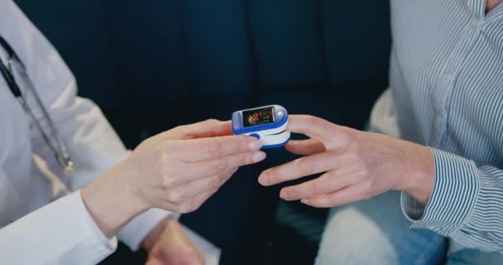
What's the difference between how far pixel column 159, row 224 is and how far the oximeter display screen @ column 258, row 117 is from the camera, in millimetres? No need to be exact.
119 mm.
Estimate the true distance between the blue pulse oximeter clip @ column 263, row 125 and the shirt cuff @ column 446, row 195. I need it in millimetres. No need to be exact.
194 mm.
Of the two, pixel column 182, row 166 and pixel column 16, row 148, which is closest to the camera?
Pixel column 182, row 166.
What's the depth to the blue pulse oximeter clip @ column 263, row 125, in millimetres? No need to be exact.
615 mm.
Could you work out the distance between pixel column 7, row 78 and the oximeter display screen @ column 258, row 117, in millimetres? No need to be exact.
274 mm.
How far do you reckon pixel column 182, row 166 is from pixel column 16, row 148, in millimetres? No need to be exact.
214 mm.
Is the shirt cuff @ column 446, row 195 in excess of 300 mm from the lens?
Yes.
